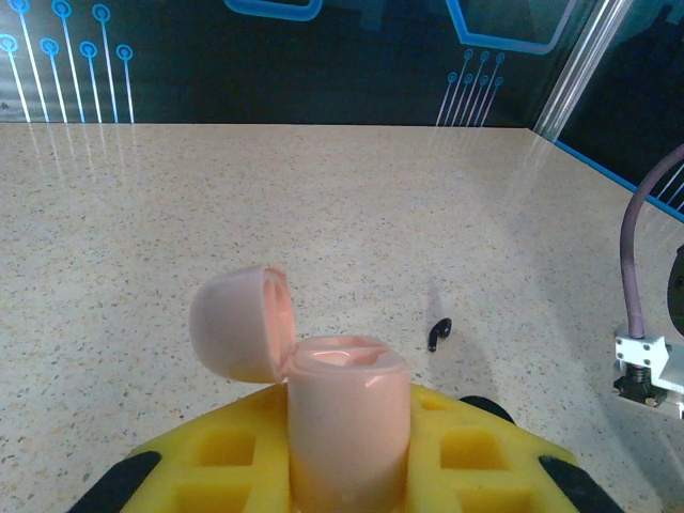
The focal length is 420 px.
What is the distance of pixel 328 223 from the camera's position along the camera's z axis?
0.443 meters

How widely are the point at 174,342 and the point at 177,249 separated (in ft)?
0.341

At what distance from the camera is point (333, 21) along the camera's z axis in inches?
22.36

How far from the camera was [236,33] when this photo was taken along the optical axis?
1.726ft

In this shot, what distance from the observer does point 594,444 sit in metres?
0.294

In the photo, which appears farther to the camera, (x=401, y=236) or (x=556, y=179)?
(x=556, y=179)

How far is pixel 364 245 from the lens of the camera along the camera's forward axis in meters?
0.427

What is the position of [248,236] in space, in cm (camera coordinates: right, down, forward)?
(-9.0, -1.8, 40.0)

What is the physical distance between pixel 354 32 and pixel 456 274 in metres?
0.388

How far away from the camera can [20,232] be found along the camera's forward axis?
0.346m

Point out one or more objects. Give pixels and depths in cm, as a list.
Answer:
- open pink case (347, 417): 5.9 cm
- table (321, 192): 49.0 cm

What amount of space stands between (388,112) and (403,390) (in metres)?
0.686

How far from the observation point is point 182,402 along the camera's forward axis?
0.259 meters

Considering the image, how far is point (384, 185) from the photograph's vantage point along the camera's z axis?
1.756 feet

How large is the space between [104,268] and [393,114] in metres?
0.527

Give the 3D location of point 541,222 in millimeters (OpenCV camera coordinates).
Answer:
(261, -43, 541)

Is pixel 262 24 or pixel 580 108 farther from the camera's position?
pixel 580 108

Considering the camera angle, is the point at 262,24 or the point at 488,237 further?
the point at 262,24
